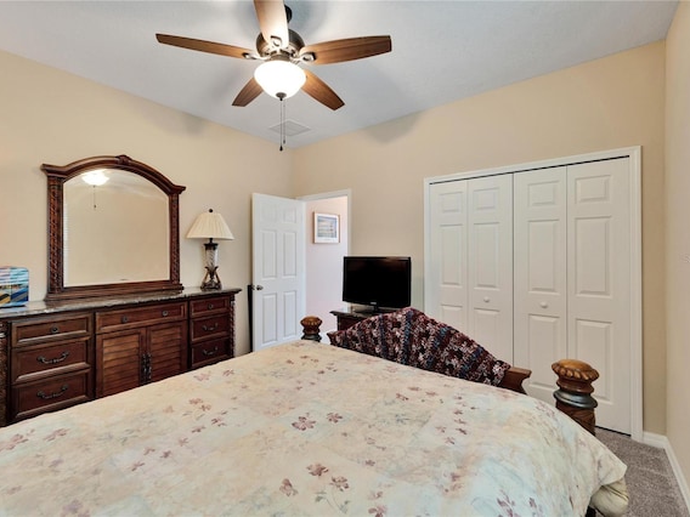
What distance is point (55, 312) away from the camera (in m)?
2.23

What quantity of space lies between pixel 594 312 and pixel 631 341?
0.28m

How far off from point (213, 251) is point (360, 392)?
2.70 metres

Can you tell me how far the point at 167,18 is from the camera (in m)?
2.05

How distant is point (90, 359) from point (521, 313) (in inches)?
136

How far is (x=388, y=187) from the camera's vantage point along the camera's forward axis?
12.2 ft

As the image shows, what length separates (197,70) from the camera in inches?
104

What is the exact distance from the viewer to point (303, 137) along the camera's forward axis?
4.18 metres

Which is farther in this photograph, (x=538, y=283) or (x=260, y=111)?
(x=260, y=111)

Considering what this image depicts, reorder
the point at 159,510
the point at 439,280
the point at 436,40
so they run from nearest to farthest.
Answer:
the point at 159,510
the point at 436,40
the point at 439,280

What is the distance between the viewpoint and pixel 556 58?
2.57m

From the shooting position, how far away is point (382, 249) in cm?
380

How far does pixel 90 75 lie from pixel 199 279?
203 cm

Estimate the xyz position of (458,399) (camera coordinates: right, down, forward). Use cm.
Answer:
(42, 53, 124)

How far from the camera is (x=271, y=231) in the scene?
4.12m

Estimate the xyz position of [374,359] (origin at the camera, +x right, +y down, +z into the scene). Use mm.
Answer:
(150, 520, 1698)

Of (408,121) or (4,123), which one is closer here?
(4,123)

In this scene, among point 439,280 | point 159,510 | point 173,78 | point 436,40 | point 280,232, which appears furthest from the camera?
point 280,232

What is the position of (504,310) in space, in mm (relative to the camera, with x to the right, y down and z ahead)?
(1414, 459, 2969)

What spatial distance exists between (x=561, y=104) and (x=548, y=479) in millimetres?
2860

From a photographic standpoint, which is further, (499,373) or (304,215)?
(304,215)

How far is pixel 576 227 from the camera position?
266cm

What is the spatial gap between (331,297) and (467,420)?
431 cm
